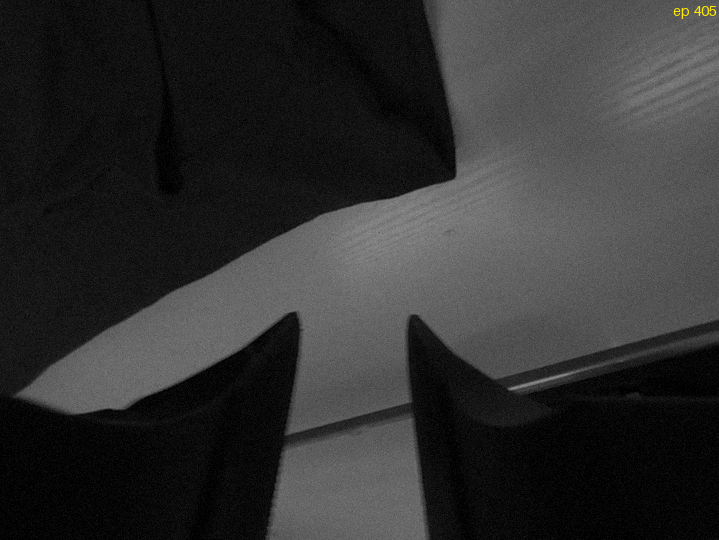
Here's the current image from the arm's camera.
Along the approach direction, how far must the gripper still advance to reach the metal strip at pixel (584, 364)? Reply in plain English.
About 51 millimetres.

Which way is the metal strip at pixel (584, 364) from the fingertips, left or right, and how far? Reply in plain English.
It's 142 millimetres to the right.

